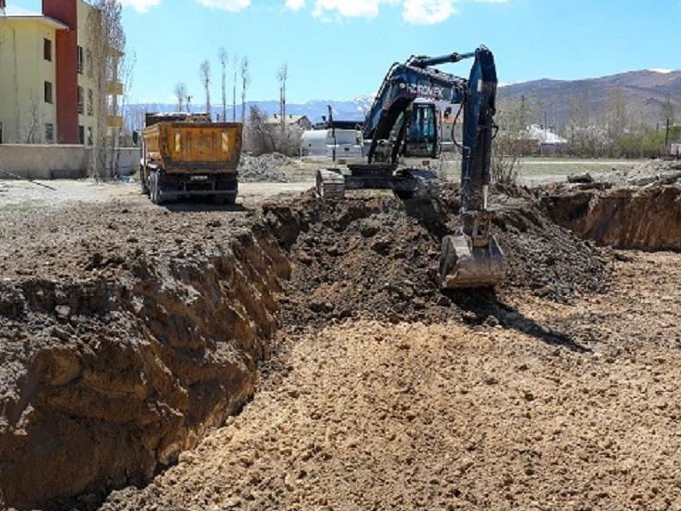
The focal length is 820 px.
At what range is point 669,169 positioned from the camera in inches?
923

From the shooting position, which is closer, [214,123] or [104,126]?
[214,123]

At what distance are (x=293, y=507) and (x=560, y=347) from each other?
5.03m

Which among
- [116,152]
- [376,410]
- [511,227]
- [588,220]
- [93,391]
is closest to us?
[93,391]

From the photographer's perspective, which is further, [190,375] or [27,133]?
[27,133]

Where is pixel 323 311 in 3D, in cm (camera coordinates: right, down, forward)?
(-25, 80, 1172)

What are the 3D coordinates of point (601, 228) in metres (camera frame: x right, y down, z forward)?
(6.02, -0.62, 19.58)

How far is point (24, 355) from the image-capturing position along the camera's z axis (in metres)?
6.76

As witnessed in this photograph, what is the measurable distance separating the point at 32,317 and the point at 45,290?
38 centimetres

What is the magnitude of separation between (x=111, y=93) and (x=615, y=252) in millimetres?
32423

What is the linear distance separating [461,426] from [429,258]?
16.1 feet

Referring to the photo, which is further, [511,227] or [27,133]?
[27,133]

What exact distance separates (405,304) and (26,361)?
6208 millimetres

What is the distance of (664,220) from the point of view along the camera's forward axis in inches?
765

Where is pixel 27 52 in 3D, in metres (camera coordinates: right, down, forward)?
(-14.60, -9.47, 37.20)

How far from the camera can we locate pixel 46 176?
2884 centimetres

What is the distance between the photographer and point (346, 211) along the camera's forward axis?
14577 mm

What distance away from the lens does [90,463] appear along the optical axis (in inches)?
267

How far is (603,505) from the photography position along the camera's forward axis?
22.6ft

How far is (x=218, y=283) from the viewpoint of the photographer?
10.2 metres

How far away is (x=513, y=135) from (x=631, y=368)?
43.6 feet

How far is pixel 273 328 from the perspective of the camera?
36.4ft

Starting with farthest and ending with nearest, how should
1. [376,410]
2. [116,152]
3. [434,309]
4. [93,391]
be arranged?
[116,152] > [434,309] > [376,410] > [93,391]
